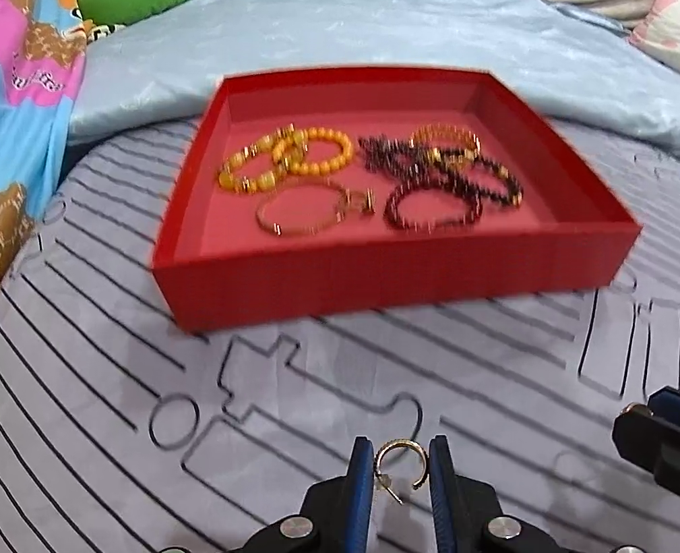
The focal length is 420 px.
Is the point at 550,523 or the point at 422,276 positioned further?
the point at 422,276

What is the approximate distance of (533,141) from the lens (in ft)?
0.911

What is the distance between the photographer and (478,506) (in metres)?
0.077

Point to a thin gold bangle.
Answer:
[302,215]

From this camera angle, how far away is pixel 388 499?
0.468ft

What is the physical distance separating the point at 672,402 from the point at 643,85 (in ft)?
2.030

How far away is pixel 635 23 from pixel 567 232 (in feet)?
3.848

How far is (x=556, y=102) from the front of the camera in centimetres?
35.9

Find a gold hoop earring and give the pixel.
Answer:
[397,456]

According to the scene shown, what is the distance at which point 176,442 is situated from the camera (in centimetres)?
16.0

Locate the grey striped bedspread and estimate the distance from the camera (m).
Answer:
(61,442), 0.157 m

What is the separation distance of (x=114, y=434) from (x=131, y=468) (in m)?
0.020

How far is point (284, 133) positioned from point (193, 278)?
0.612 feet

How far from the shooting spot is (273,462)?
0.154m

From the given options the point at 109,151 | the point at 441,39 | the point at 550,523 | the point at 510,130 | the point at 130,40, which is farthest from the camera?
the point at 130,40

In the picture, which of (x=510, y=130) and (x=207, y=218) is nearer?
(x=207, y=218)

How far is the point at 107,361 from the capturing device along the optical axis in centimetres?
18.8

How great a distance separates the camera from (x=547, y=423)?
0.521 feet

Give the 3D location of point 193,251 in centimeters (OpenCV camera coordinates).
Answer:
(-8.3, -1.6, 22.5)

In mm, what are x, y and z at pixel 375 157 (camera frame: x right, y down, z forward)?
(24, -88, 295)
